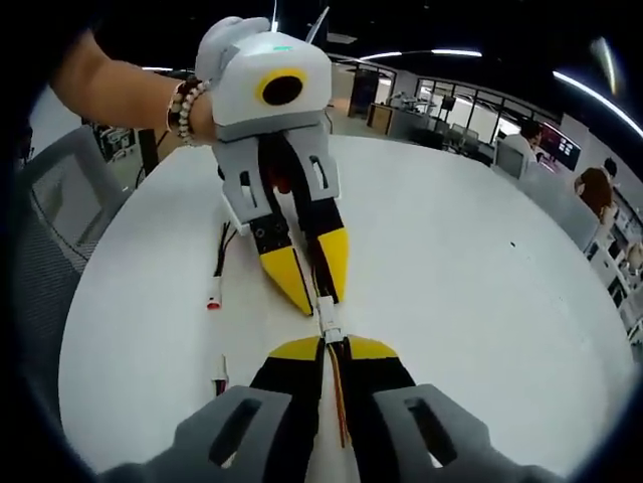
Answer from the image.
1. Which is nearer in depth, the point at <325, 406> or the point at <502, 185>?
The point at <325, 406> is in front.
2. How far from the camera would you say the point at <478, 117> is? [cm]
That's 349.9 cm.
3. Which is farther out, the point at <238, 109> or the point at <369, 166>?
Looks like the point at <369, 166>.
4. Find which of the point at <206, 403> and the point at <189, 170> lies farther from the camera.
The point at <189, 170>, it's more distant.
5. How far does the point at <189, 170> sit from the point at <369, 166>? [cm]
They're about 33.2 cm apart.
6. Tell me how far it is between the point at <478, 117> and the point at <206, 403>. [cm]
Somewhere around 597.6 cm.
